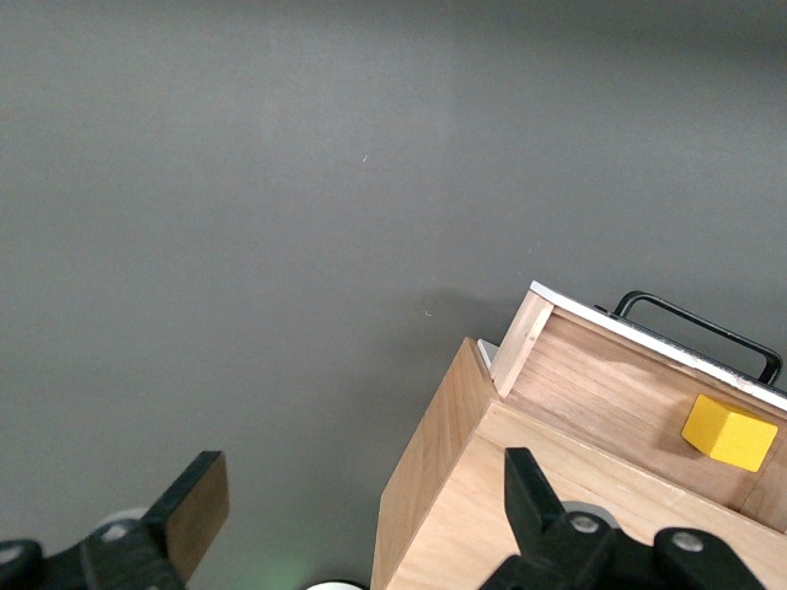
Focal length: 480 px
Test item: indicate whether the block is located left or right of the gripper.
To center on the block, the arm must translate right.

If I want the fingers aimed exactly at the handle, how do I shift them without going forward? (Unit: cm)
The sideways and vertical offset from the gripper's axis to the handle is 22.0 centimeters right and 3.1 centimeters up.

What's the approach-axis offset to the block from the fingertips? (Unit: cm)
Looking down the gripper's axis, the fingertips are behind the block by 26.7 centimeters.

